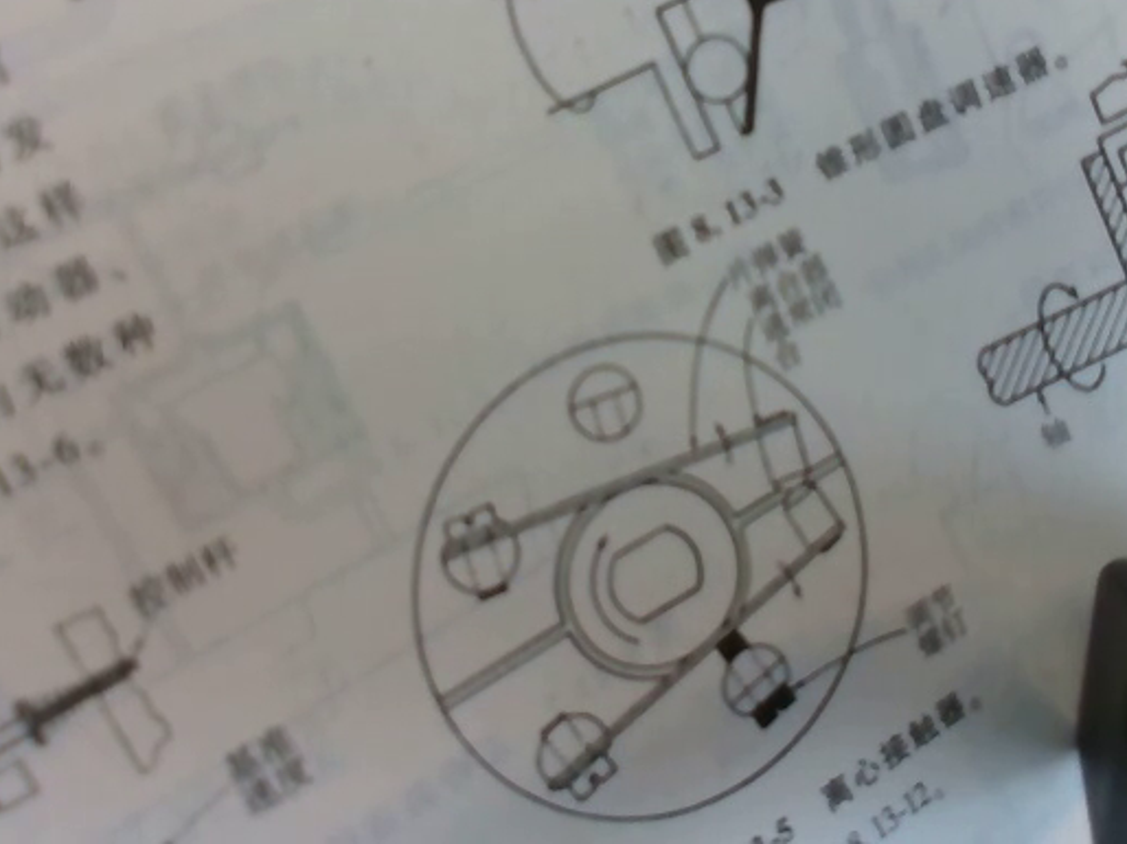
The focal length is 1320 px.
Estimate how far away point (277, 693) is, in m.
0.10
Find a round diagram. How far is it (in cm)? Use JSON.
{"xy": [636, 597], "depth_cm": 11.1}
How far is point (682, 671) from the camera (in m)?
0.11
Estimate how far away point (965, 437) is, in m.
0.12
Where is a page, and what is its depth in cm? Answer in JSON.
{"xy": [612, 283], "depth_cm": 11.1}
